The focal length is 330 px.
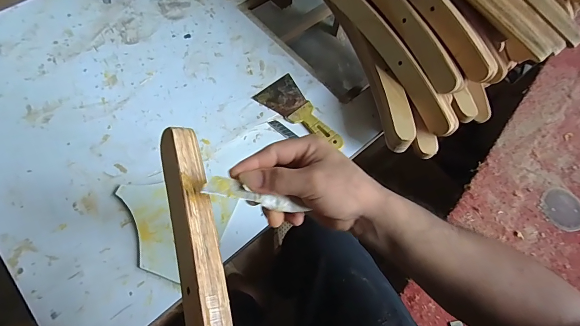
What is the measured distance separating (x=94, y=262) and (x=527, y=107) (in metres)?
0.988

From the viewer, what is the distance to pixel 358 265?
49.5cm

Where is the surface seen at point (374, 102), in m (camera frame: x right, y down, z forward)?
(0.170, -0.123, 0.670)

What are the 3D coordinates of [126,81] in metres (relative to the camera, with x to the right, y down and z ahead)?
(-0.336, -0.167, 0.674)

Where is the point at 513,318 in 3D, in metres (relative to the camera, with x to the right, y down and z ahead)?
(0.198, 0.138, 0.292)

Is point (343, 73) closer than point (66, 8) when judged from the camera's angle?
No

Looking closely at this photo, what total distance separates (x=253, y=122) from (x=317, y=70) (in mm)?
1264

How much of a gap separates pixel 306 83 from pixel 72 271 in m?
0.542

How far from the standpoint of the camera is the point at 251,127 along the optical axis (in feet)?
2.118

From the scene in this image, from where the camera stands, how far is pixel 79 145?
0.602m

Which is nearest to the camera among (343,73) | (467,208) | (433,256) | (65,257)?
(433,256)

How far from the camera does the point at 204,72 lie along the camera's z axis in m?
0.697

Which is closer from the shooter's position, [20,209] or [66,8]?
[20,209]

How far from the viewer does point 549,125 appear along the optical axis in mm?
799

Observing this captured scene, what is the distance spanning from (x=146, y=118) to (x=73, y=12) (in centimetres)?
35.1

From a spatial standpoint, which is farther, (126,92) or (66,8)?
(66,8)

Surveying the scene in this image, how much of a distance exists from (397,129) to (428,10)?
21.6 cm

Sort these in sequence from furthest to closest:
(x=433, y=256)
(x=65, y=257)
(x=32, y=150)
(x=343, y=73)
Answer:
(x=343, y=73), (x=32, y=150), (x=65, y=257), (x=433, y=256)

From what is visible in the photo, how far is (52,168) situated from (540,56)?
2.880 ft

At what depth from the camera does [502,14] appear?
559 mm

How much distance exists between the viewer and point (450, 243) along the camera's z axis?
30.0 cm

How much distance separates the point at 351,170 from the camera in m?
0.287

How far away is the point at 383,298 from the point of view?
0.475m
